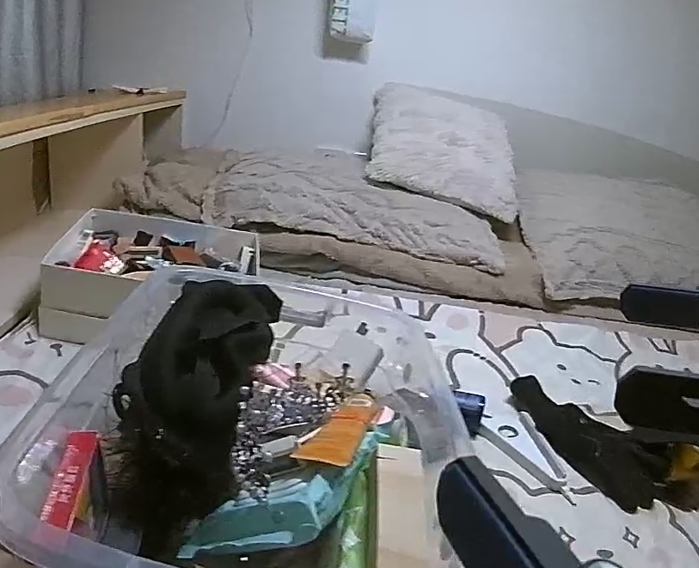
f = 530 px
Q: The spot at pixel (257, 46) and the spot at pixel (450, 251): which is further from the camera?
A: the spot at pixel (257, 46)
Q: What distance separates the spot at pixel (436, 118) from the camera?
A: 1.281 m
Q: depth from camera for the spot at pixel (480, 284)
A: 1.122 m
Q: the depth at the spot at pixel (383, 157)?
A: 1.220 m
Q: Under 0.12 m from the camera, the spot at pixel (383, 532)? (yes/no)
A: no
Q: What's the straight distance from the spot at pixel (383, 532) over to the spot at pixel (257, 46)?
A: 1.365 m
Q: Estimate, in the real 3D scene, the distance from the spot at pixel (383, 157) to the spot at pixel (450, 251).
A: 0.275 m
